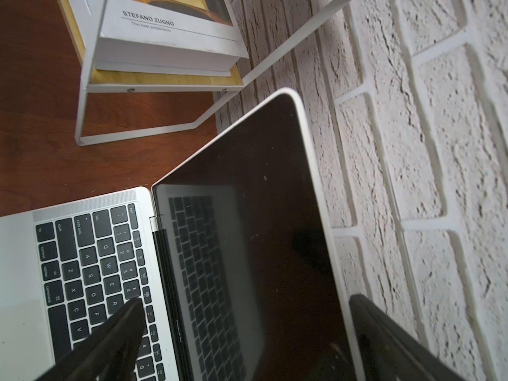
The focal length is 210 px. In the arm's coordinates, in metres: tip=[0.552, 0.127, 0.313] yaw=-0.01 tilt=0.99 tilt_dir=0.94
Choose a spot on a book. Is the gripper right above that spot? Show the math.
Book: pixel (157, 36)
Where the gripper would land: (129, 275)
Offset right in the image: about -0.034 m, after correcting for the viewing angle (in raw pixels, the point is right of the landing spot)
Offset up in the image: about 0.200 m
Image right, in the arm's axes = (cos(yaw), sin(yaw)) = (cos(-0.01), sin(-0.01)) = (1.000, -0.010)
Image up, in the arm's axes = (-sin(yaw), cos(yaw)) = (0.010, 1.000)
Move = offset right * image right + offset up * image up = -0.034 * (1.000, -0.010) + 0.200 * (0.010, 1.000) = (-0.032, 0.200) m
New position = tip + move = (0.552, 0.127) + (-0.032, 0.200) = (0.520, 0.327) m
Length of the move = sqrt((-0.032)^2 + 0.200^2) = 0.203 m
Lined up (within 0.02 m)? 0.203 >= 0.02, so no
